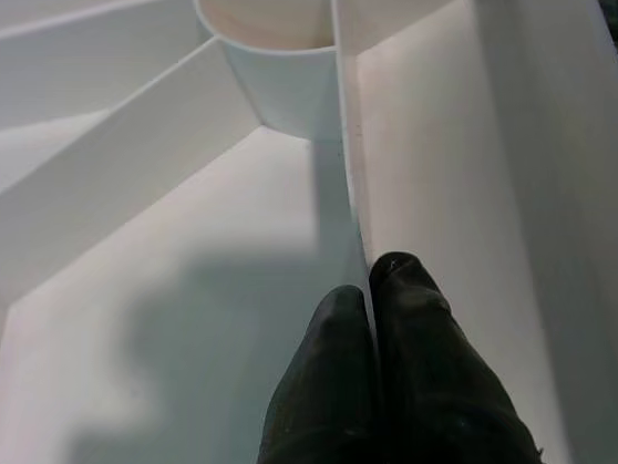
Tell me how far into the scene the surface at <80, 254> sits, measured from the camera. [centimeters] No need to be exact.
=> Approximately 18 centimeters.
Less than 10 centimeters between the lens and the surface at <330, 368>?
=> Yes.
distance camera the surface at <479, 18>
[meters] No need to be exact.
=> 0.17 meters or so.
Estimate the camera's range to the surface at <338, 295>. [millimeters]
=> Close to 83 millimeters.
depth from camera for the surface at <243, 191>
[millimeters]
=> About 168 millimeters.
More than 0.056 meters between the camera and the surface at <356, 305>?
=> Yes.
